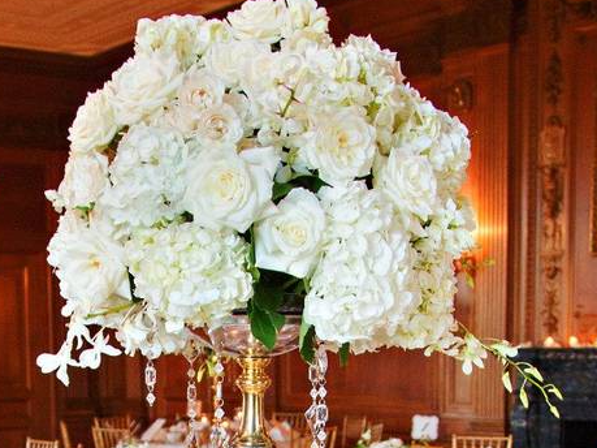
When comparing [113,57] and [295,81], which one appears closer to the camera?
[295,81]

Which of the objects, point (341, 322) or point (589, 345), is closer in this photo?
point (341, 322)

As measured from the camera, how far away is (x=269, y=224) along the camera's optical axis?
1.50m

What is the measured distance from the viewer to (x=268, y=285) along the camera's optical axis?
1.57 m

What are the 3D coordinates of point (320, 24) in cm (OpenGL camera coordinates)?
(3, 32, -164)

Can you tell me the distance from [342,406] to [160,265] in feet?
27.4

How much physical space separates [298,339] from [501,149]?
695 cm

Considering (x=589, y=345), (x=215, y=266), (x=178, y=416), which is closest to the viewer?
(x=215, y=266)

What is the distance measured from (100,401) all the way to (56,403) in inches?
22.7

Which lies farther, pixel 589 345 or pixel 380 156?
pixel 589 345

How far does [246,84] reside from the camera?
1.58 metres

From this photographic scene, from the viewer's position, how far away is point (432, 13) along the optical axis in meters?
9.14

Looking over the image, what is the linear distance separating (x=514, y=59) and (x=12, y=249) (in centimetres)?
642

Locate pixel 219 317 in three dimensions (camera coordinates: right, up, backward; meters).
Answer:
(-0.12, -0.14, -1.51)

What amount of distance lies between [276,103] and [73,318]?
1.65ft

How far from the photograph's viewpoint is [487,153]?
845 cm

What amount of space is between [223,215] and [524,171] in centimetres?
709

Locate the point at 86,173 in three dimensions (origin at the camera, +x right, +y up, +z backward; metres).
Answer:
(-0.33, 0.08, -1.56)

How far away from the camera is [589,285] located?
7.82m

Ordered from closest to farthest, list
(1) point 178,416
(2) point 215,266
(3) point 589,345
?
(2) point 215,266 < (3) point 589,345 < (1) point 178,416

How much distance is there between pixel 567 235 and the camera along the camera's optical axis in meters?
7.97

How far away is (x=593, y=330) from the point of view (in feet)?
25.4

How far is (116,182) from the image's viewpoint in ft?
5.00
